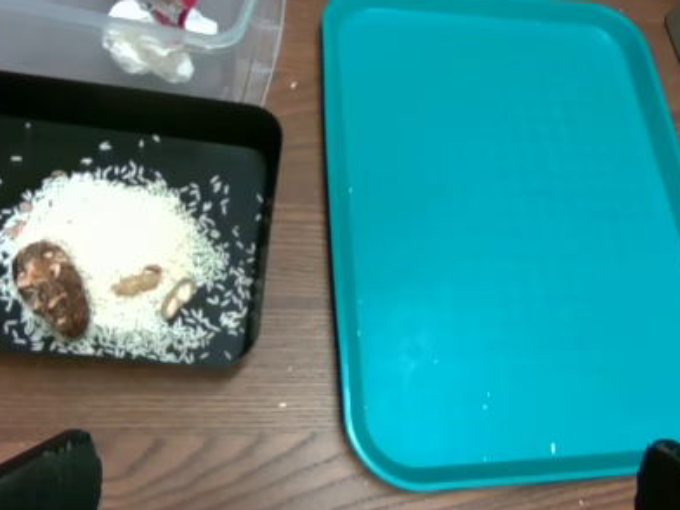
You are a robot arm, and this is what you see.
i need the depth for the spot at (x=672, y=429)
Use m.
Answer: From the viewpoint of this photo, the spot at (x=672, y=429) is 0.381 m away.
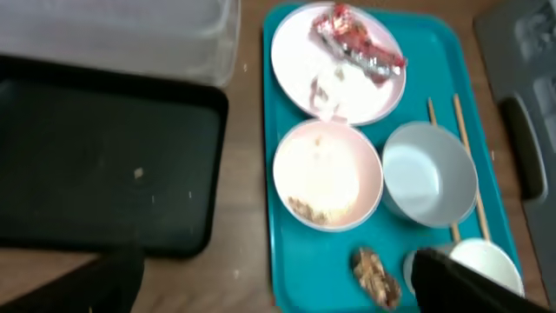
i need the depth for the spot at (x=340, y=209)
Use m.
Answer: From the viewpoint of this photo, the spot at (x=340, y=209) is 0.318 m away.
